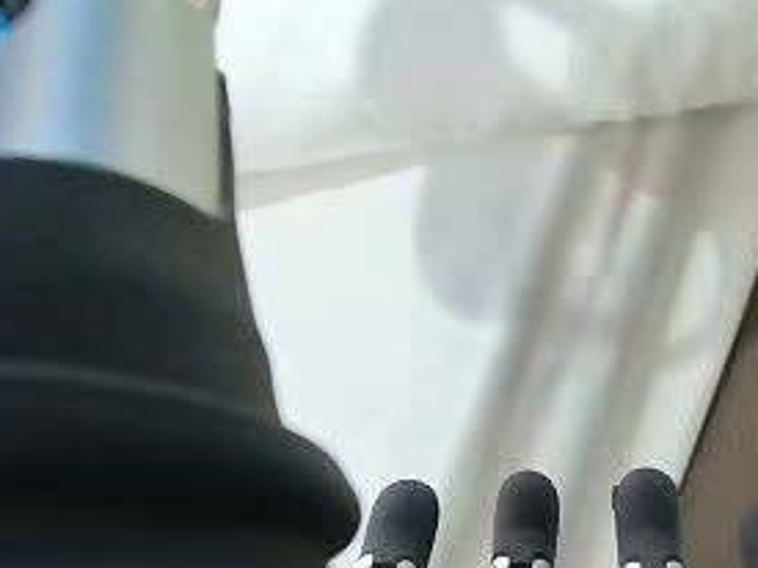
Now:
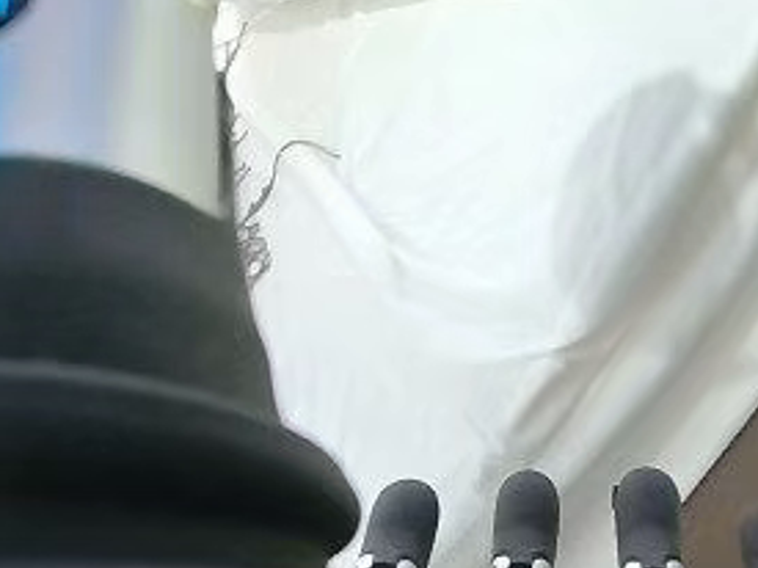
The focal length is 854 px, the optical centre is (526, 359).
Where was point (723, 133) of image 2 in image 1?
[519, 336]
